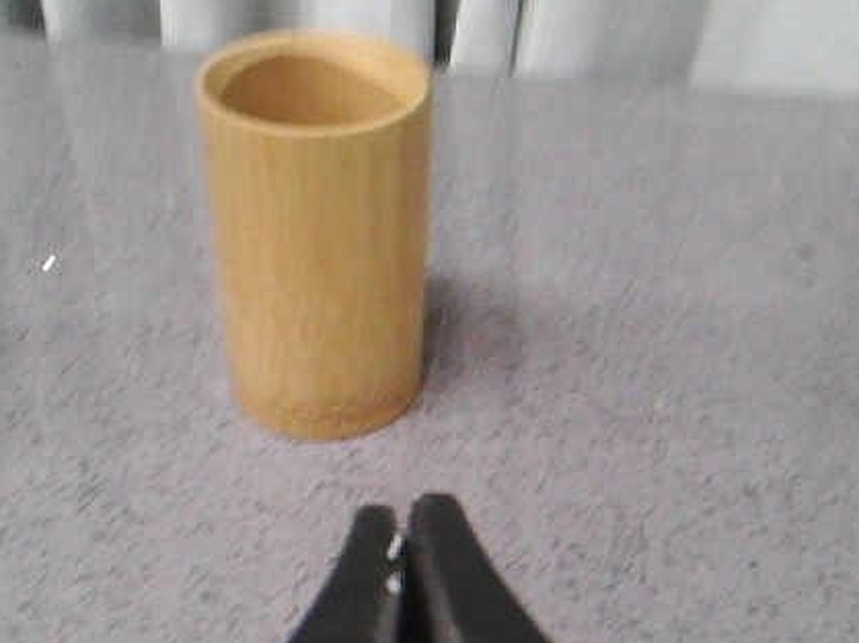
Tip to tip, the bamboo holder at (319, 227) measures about 5.9 inches.
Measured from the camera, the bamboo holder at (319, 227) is 12.9 inches away.
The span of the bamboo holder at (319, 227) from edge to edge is 3.0 inches.
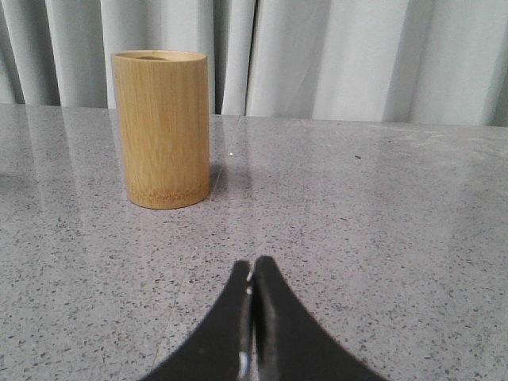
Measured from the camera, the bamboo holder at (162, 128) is 12.6 inches away.
